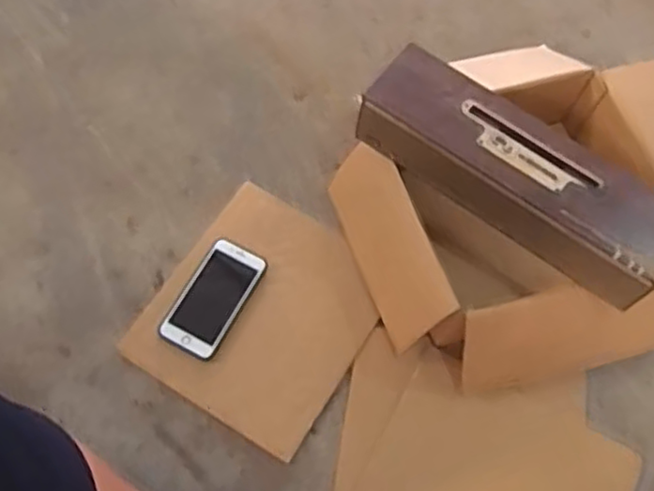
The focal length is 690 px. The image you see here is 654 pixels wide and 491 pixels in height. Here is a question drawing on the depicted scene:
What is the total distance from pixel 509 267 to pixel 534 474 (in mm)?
258

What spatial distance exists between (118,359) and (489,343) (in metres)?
0.463

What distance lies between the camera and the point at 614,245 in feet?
2.417

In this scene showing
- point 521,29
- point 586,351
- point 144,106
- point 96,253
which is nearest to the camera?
point 586,351

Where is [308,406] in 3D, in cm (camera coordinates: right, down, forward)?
(-2.4, 20.3, 85.8)

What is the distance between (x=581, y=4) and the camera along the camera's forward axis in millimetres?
1165

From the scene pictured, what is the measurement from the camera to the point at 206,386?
861 millimetres

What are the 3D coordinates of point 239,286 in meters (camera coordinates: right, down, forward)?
(-0.116, 0.056, 0.911)

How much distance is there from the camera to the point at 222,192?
978 millimetres

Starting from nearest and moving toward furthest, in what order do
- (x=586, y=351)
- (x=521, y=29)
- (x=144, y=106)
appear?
(x=586, y=351) < (x=144, y=106) < (x=521, y=29)

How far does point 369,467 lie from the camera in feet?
2.749

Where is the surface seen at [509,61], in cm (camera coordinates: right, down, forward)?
(26.5, -26.6, 102.7)

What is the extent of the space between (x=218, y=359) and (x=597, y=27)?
32.05 inches

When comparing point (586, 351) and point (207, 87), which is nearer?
point (586, 351)

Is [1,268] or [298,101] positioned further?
[298,101]

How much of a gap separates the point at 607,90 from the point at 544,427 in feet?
1.469

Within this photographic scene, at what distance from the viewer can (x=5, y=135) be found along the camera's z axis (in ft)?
3.289

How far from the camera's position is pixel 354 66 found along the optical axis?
105.2 cm

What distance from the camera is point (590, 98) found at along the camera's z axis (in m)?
0.944

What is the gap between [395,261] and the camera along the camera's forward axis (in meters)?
0.850

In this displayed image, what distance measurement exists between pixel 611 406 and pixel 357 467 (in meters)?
0.338

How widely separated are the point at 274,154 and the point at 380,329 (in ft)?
0.999
